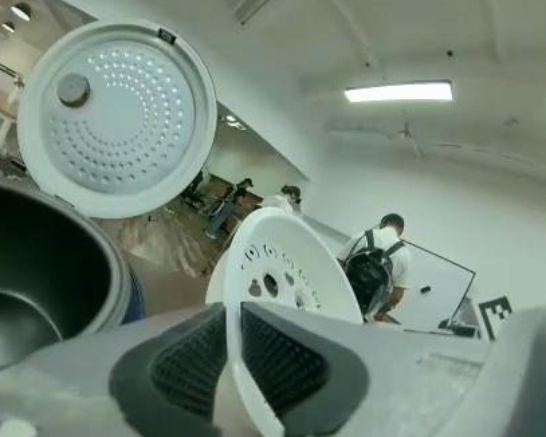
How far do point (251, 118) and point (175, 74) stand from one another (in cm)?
299.0

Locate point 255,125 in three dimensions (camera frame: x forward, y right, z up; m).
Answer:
(2.952, -0.234, 1.456)

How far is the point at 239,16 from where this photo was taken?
2.107m

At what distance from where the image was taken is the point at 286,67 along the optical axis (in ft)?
9.430

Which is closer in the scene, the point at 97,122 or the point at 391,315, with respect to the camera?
the point at 97,122

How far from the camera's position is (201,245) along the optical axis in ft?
11.416

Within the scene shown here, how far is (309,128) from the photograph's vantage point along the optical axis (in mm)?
3565

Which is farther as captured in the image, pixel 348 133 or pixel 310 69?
pixel 348 133

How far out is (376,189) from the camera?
3.110 meters

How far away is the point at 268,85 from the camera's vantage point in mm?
2842

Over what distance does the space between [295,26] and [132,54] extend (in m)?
3.029

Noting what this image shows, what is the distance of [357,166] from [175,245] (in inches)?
130.24

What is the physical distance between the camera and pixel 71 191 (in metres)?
0.162

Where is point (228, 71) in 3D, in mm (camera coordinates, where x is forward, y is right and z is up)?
(2419, -555, 2115)

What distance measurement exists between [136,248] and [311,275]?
236.0 centimetres

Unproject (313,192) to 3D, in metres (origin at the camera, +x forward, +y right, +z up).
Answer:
(3.905, 0.779, 0.495)

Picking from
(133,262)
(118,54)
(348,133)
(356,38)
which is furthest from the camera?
(348,133)

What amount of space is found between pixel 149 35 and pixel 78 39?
0.317ft

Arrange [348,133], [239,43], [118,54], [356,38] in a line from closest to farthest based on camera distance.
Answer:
[118,54]
[356,38]
[239,43]
[348,133]

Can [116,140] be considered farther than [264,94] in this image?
No

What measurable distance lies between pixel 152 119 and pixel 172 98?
40 millimetres

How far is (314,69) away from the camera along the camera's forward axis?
268.7 centimetres

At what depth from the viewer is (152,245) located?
228.9cm
